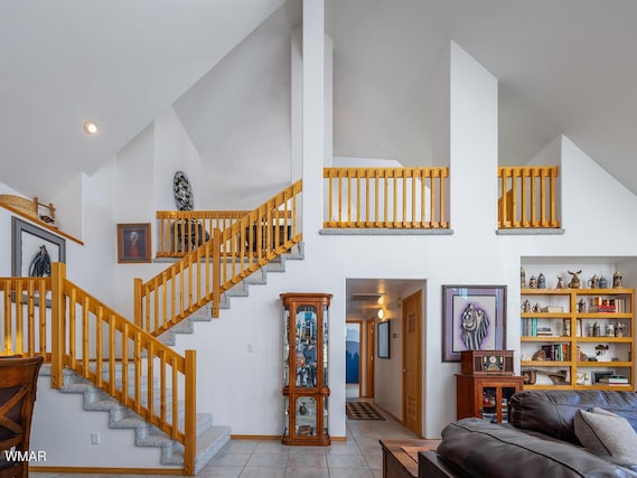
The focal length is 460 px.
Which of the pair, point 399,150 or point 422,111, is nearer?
point 422,111

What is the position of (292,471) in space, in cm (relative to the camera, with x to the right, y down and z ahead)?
(-24, 216, 430)

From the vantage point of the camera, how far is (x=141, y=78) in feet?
18.8

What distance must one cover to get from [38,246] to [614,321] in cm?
711

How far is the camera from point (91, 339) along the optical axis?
21.4ft

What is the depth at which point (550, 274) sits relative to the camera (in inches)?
243

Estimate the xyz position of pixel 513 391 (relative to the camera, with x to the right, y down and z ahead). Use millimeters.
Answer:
(2141, 1674, 5109)

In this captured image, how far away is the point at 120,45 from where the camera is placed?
5056 mm

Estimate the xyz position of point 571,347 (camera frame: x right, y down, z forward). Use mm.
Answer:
(3182, 1366, 5852)

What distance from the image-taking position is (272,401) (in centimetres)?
547

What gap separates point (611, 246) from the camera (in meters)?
5.66

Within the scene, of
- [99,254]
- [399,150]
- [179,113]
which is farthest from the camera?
[399,150]

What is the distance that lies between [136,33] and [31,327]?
3.26m

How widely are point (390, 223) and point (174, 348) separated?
3.02 meters

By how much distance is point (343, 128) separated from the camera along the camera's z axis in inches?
407

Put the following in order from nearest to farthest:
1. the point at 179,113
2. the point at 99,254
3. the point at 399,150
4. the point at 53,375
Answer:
the point at 53,375, the point at 99,254, the point at 179,113, the point at 399,150

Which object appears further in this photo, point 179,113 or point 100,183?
point 179,113

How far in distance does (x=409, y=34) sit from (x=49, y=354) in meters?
5.97

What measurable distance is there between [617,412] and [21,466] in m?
3.51

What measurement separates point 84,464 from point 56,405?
59cm

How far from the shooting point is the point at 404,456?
2645mm

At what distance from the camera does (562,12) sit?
4.64 m

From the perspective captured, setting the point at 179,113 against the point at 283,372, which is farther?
the point at 179,113
